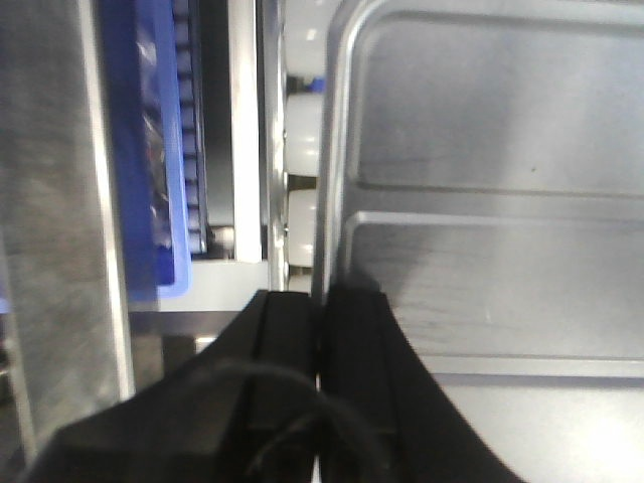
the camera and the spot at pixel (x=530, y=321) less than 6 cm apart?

No

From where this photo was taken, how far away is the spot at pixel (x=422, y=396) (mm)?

76 mm

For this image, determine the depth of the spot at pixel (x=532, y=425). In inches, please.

5.3 in

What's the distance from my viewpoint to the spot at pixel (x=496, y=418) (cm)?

13.5 cm

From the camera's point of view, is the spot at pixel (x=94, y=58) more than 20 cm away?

No

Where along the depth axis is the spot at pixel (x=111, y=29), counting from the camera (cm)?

14.1 cm

